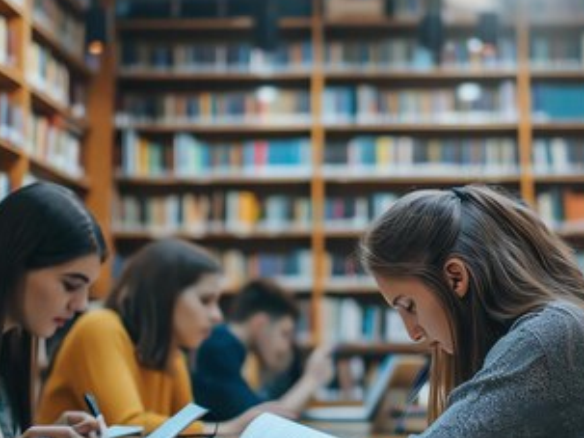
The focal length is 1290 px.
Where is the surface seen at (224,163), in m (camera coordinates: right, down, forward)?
(-0.40, -0.33, 7.70)

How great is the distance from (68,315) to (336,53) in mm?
5816

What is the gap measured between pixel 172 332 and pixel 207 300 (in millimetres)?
148

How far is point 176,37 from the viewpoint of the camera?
26.0ft

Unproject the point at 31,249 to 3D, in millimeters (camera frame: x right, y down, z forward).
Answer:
(-390, 47, 1958)

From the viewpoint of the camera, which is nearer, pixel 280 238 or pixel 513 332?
pixel 513 332

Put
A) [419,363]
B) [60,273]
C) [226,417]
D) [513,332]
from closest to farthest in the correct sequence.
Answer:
[513,332] → [60,273] → [226,417] → [419,363]

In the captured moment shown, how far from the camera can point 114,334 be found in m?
3.05

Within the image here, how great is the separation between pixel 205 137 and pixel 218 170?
1.06 ft

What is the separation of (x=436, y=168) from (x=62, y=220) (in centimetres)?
575

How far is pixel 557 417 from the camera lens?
4.92ft

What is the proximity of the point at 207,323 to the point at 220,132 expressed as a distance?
4641 mm

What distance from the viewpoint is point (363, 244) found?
5.66 ft

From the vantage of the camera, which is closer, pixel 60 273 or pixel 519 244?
pixel 519 244

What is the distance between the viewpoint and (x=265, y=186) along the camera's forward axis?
25.6 ft

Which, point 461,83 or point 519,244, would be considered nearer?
point 519,244

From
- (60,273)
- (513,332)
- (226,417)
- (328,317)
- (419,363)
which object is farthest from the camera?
(328,317)

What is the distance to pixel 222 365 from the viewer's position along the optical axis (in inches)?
154

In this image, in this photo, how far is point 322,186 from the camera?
7.61 metres

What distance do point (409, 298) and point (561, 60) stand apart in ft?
20.2

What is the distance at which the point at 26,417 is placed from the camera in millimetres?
2274

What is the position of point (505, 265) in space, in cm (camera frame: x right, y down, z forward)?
(27, 6, 165)

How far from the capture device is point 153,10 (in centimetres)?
778
